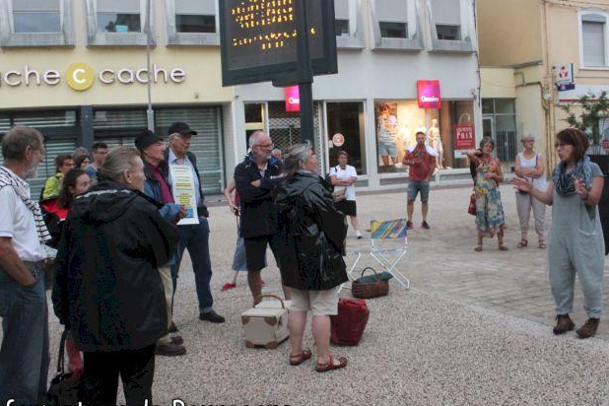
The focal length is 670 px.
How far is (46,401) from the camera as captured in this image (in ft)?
13.7

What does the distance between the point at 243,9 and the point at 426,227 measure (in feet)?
24.8

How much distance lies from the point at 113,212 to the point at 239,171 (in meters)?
3.31

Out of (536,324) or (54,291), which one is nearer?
(54,291)

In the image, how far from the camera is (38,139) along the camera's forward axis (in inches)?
153

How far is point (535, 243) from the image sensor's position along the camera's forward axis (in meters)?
10.5

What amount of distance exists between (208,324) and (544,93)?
21570mm

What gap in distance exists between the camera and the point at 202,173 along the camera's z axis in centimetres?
2100

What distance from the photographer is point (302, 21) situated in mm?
5707

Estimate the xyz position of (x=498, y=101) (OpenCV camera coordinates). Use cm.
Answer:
(755, -398, 2610)

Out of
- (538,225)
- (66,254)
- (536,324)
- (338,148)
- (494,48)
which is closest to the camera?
(66,254)

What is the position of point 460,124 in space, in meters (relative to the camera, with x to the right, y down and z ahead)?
(5.74, -2.88, 24.60)

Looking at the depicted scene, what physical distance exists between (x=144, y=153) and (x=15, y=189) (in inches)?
83.4

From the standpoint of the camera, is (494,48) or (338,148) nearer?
(338,148)

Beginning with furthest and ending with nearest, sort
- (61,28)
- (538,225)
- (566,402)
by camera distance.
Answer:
1. (61,28)
2. (538,225)
3. (566,402)

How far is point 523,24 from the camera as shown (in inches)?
1008

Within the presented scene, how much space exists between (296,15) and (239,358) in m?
2.91

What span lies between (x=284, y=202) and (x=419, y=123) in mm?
19623

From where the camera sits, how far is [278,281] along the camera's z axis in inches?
337

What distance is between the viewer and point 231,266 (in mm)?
9816

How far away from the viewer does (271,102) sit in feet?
70.7

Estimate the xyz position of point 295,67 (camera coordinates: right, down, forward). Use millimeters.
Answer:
(-81, -1175, 5808)

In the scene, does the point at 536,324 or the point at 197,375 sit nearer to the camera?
the point at 197,375
